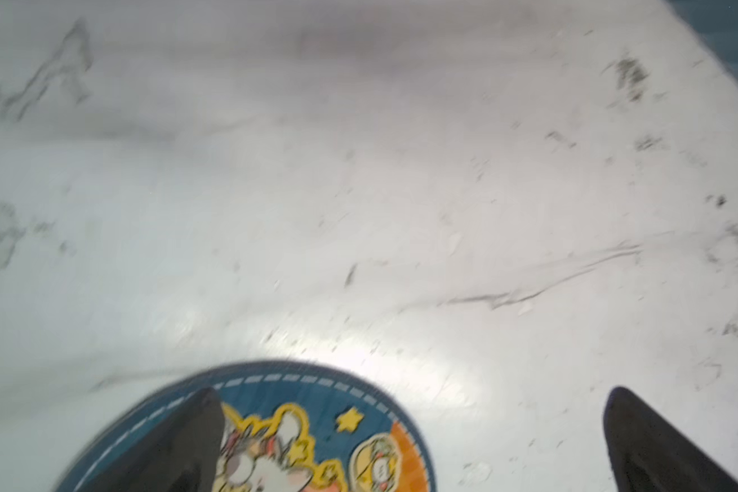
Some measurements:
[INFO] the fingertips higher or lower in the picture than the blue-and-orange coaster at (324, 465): Higher
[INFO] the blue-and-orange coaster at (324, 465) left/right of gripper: Left
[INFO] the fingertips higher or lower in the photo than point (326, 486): Higher
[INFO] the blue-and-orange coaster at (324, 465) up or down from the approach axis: Down
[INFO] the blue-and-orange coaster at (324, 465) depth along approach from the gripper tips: 0.046 metres
